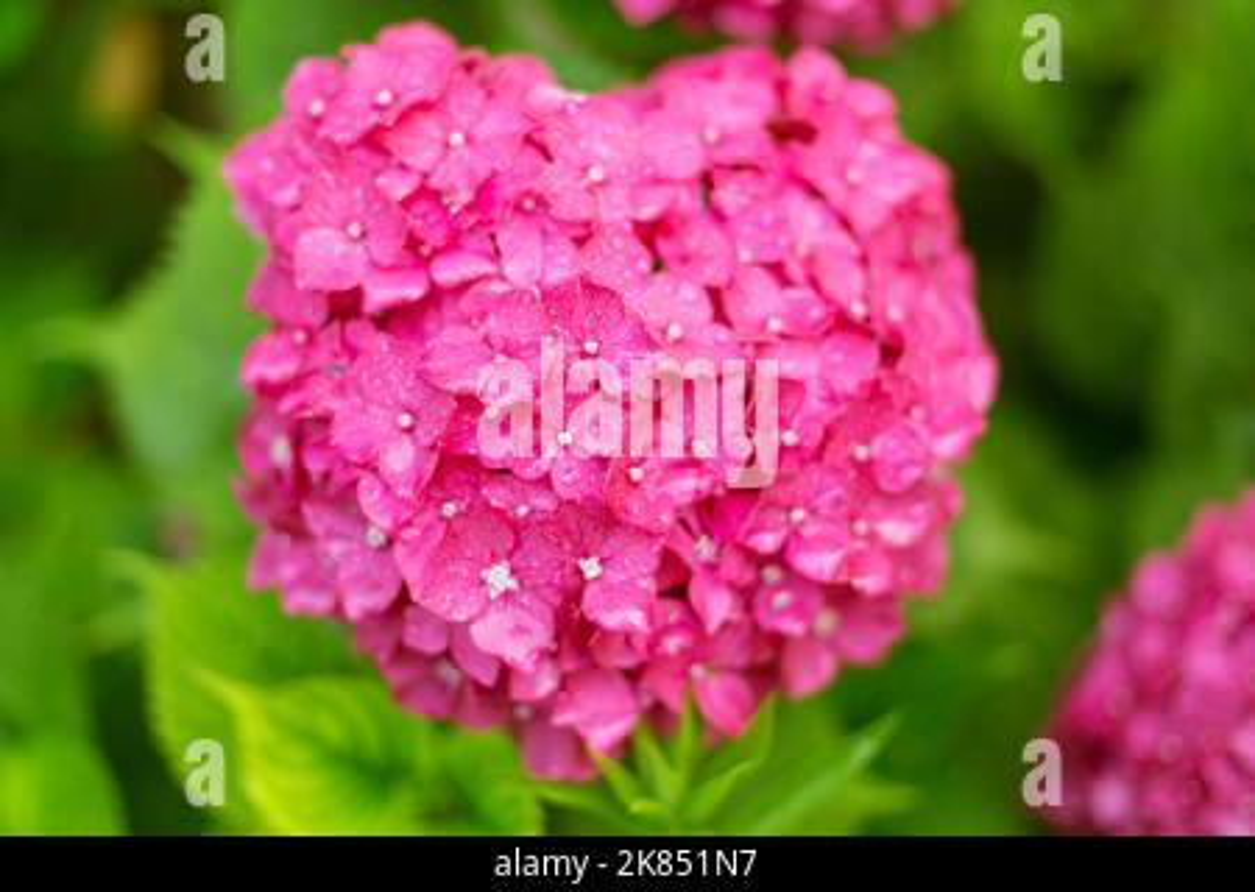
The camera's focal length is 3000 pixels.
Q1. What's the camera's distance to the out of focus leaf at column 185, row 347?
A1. 71.1 cm.

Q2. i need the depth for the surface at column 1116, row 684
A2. 67.3 cm.

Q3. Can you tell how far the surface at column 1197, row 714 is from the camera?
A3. 64.3 cm.

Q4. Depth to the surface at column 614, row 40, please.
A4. 69.8 cm.

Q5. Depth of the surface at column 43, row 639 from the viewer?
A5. 71.1 cm.

